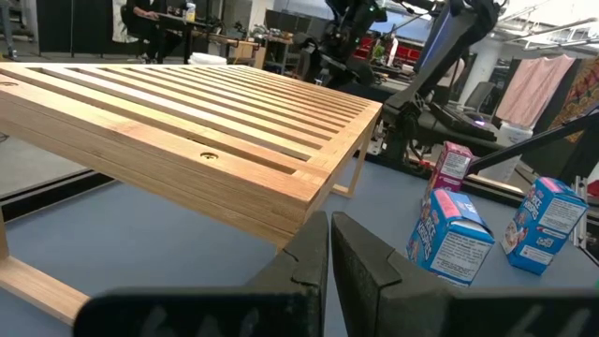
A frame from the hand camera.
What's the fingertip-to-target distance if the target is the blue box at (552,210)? roughly 43.6 centimetres
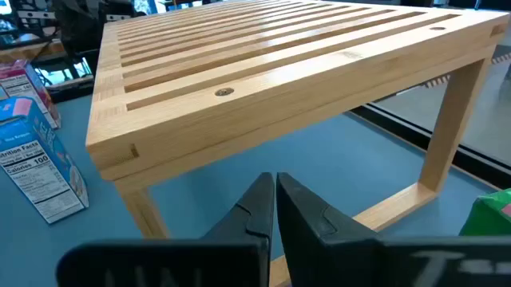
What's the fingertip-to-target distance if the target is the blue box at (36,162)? roughly 26.5 centimetres
